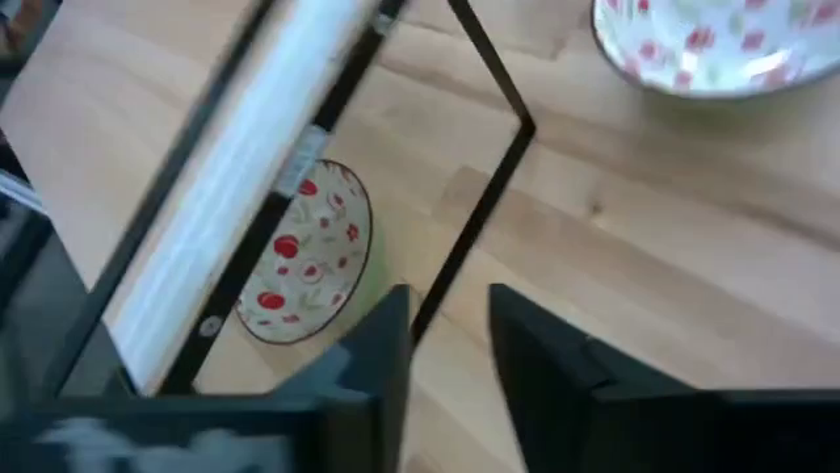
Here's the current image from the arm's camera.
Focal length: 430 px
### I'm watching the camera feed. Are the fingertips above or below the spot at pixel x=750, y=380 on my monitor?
Above.

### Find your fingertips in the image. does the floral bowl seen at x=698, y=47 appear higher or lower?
Higher.

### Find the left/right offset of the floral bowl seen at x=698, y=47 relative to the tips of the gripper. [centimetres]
Right by 13.7 centimetres.

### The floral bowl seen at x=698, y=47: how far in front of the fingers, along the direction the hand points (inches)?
Approximately 5.9 inches.

